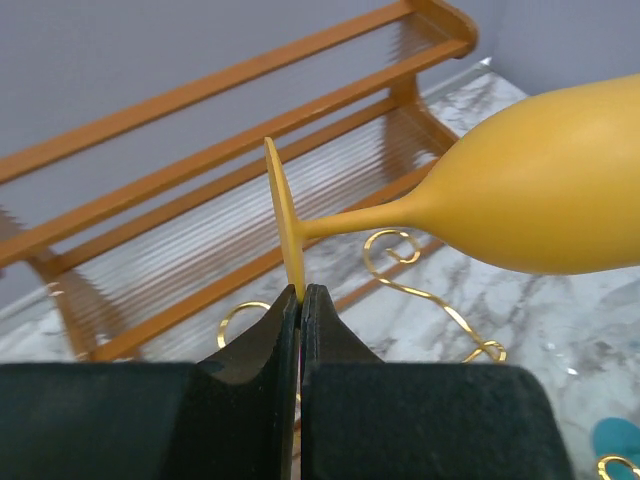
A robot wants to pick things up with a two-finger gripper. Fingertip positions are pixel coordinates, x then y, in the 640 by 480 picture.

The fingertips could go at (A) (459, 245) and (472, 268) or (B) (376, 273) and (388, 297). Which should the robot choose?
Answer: B

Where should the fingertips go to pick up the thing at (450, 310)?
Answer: [[402, 302], [410, 280]]

